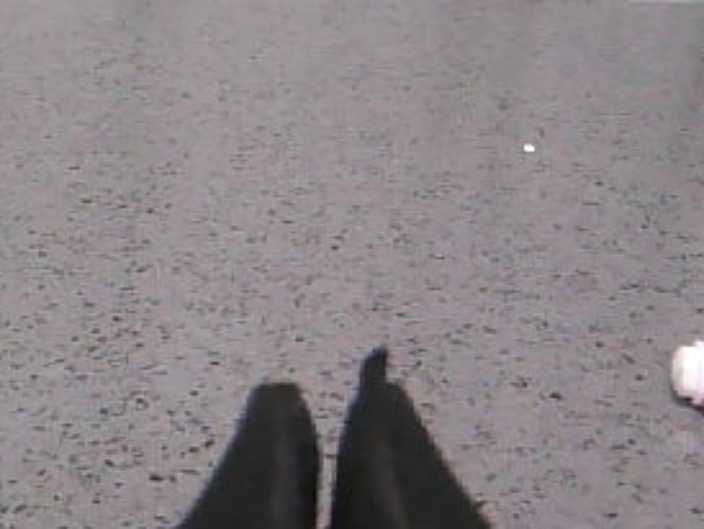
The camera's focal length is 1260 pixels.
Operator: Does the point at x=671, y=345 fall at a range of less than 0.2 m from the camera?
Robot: no
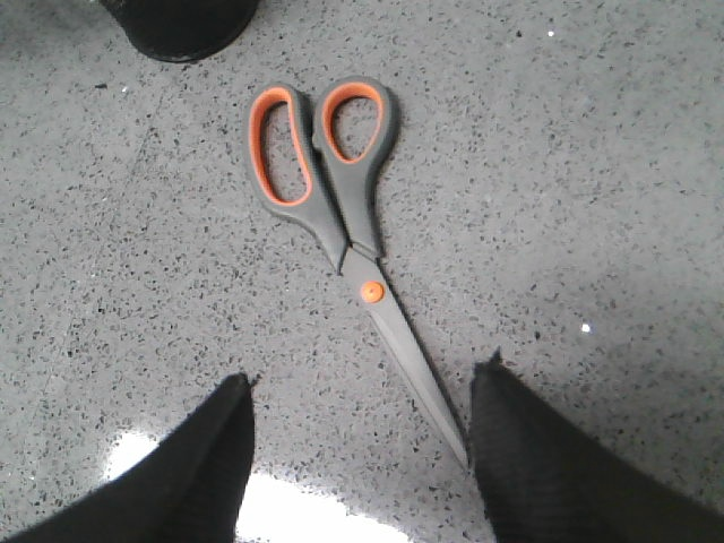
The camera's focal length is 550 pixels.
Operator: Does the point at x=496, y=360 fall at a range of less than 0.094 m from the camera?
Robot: no
